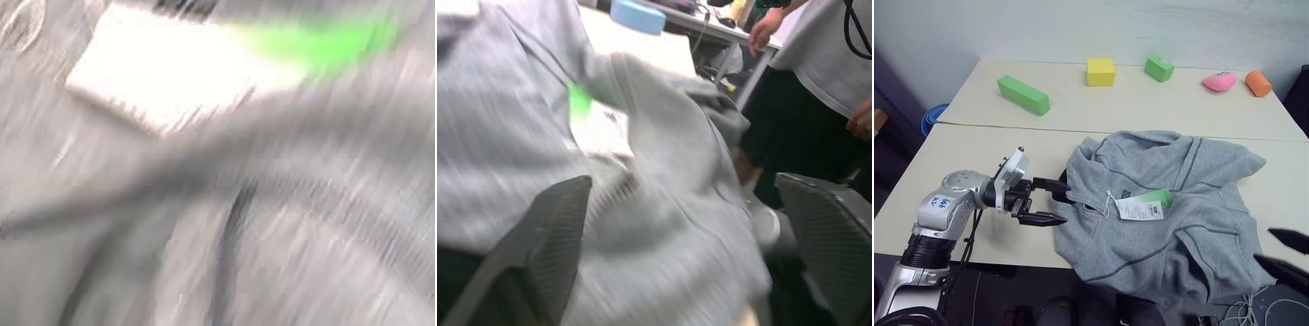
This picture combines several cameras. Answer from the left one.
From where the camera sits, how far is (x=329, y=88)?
21.3 centimetres

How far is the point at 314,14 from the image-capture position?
25.9 cm

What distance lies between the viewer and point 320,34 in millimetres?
254

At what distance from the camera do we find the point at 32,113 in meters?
0.275
